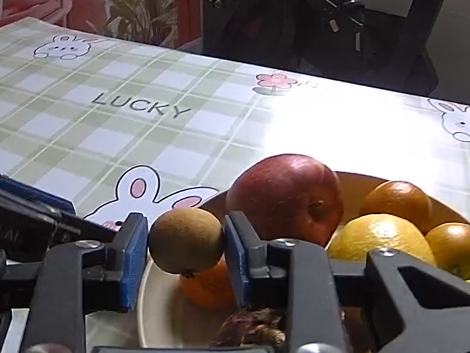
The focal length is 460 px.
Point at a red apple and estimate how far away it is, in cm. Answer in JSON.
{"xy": [286, 194], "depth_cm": 21.9}
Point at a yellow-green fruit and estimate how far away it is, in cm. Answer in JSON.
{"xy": [184, 238], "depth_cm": 13.0}
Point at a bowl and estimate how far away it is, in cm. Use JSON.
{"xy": [170, 322], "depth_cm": 20.9}
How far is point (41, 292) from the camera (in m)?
0.07
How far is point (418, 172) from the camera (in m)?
0.32
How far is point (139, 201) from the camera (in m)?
0.31
